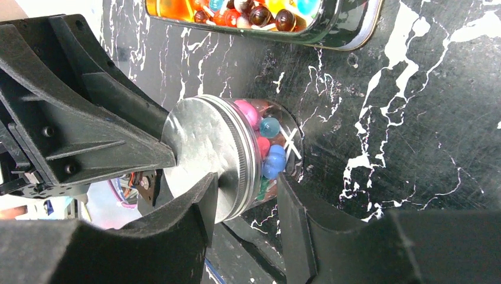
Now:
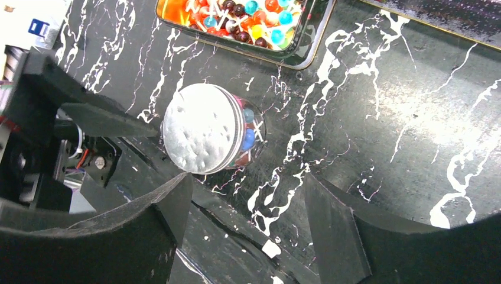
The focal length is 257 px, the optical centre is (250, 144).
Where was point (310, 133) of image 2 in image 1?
[380, 156]
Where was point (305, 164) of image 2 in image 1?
[375, 206]
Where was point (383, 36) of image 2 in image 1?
out of view
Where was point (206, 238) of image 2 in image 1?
[252, 280]
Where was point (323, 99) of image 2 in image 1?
[400, 96]
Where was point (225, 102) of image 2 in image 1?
[228, 130]
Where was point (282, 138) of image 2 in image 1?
[334, 163]
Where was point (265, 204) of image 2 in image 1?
hidden
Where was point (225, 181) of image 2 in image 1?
[264, 217]
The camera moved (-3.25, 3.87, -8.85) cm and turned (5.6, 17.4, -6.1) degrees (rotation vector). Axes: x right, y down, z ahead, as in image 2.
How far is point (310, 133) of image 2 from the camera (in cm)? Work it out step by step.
Match in image 1: (380, 156)
Lens distortion: small
With the camera's turn undone = (380, 156) rotated by (-5.6, -17.4, 6.1) degrees = (291, 188)
Parallax in y = 188 - 133 = 55 px
Pixels from centre = 188 - 144 = 44 px
Depth = (focal length · move down - pixels from centre · move ahead) / parallax = (257 · 3.87 - 44 · (-8.85)) / 55 = (994.59 - (-389.4)) / 55 = 1383.99 / 55 = 25.2 cm
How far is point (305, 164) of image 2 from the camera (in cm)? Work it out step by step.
Match in image 1: (375, 206)
Lens distortion: small
With the camera's turn undone = (375, 206) rotated by (-5.6, -17.4, 6.1) degrees = (283, 235)
Parallax in y = 235 - 164 = 71 px
Pixels from centre = 235 - 144 = 91 px
Depth = (focal length · move down - pixels from centre · move ahead) / parallax = (257 · 3.87 - 91 · (-8.85)) / 71 = (994.59 - (-805.35)) / 71 = 1799.94 / 71 = 25.4 cm
